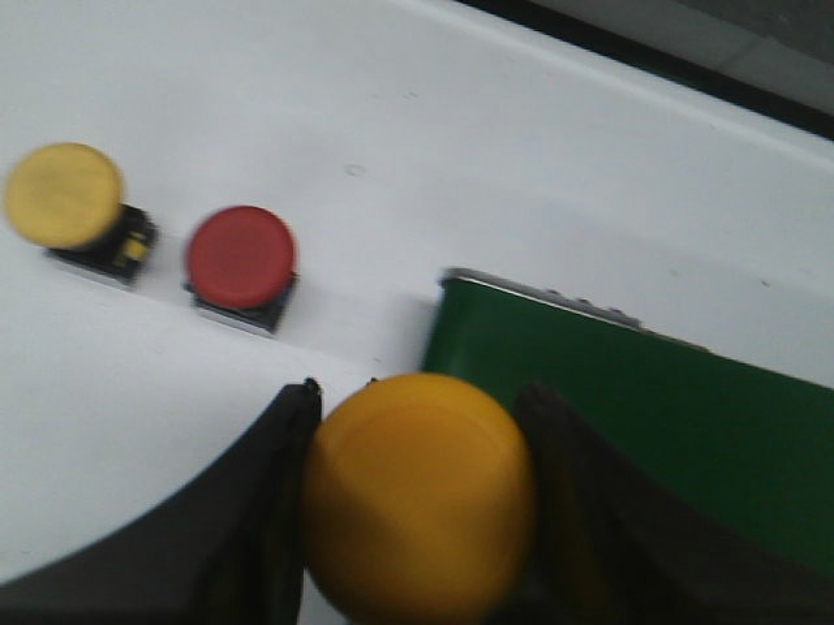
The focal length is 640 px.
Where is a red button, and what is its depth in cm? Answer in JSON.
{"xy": [241, 250], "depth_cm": 22.7}
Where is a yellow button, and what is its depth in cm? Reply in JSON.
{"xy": [65, 188], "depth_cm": 22.0}
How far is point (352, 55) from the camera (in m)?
0.338
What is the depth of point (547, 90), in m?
0.358
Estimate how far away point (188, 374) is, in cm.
28.3
